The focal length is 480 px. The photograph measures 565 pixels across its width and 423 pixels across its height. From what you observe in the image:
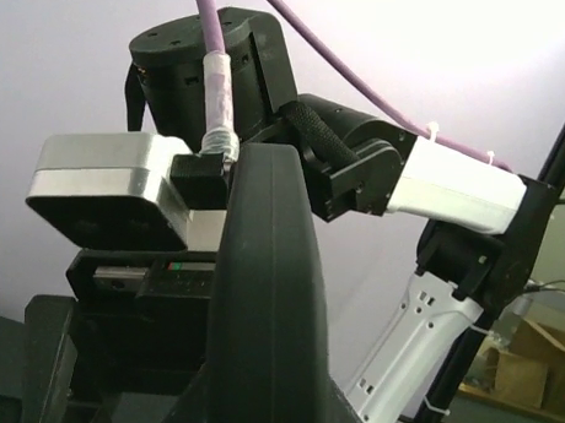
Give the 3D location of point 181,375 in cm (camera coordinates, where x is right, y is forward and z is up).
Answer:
(-4.5, 20.9, -7.3)

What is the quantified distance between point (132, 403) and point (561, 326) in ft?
9.17

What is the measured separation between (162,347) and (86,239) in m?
0.07

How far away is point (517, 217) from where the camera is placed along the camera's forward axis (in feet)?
1.41

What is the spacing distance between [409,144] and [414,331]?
22.0cm

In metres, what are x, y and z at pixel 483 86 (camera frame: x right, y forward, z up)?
(0.289, 0.710, 0.180)

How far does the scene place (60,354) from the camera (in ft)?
0.54

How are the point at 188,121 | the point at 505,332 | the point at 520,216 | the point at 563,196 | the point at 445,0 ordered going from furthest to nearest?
the point at 505,332 → the point at 563,196 → the point at 445,0 → the point at 520,216 → the point at 188,121

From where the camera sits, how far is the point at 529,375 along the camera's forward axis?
2.75 meters

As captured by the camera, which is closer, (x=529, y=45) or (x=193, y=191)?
(x=193, y=191)

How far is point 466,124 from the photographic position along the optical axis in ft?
2.37

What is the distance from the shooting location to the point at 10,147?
2.276 ft

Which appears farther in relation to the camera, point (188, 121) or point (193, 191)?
point (188, 121)

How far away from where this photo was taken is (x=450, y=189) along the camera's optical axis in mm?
376

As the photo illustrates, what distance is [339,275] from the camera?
793 mm

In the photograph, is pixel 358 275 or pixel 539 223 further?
pixel 358 275

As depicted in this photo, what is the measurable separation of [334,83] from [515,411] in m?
2.77

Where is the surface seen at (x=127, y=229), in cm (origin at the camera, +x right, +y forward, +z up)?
(-4.9, 15.1, -0.6)

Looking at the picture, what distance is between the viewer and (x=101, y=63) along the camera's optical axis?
67.4cm

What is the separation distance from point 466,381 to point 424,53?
2.51 m

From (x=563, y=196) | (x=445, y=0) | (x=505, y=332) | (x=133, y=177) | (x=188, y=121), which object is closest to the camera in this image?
(x=133, y=177)

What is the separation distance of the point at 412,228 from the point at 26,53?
2.075 ft

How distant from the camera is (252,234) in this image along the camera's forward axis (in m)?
0.06
